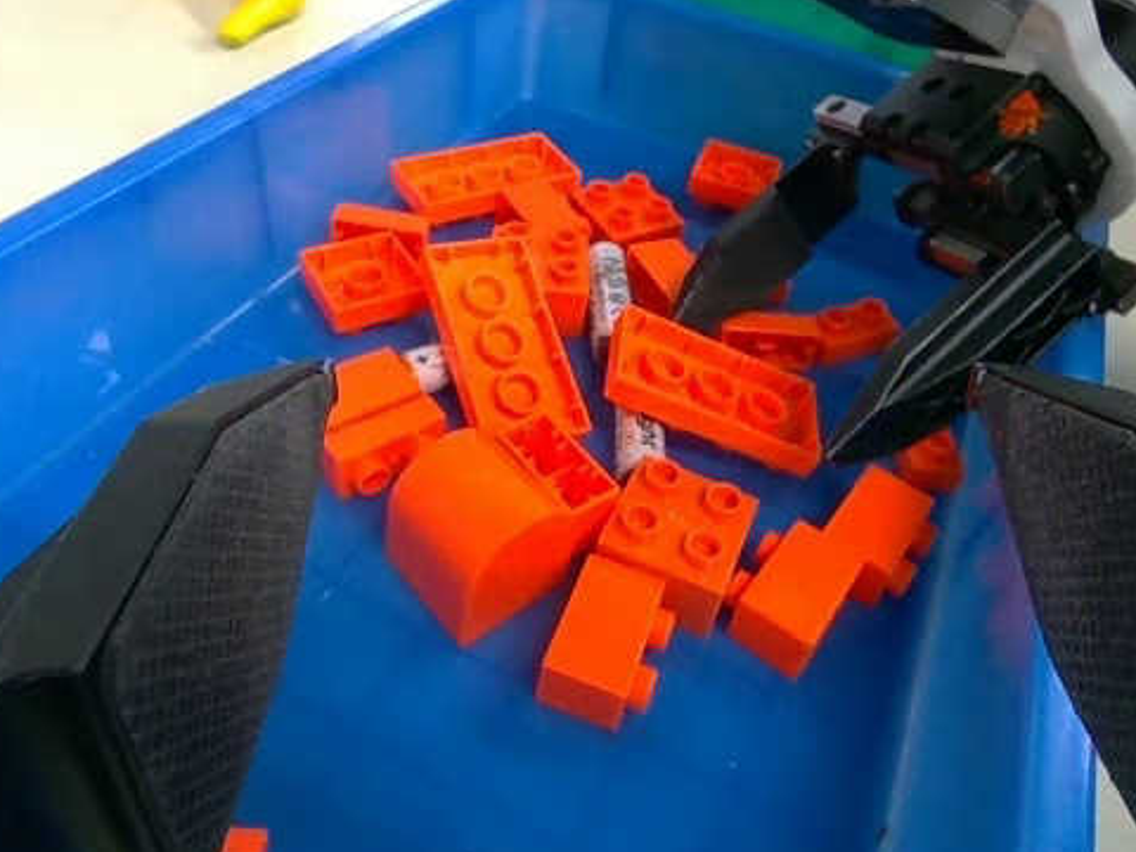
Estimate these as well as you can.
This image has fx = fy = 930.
Along the camera's viewing axis, the orange plastic block seen at (595, 673) is 0.19m out.
To fit around the orange plastic block seen at (595, 673), the fingers should spread 0.02m.
Taking its longest dimension, the orange plastic block seen at (595, 673) measures about 0.03m.
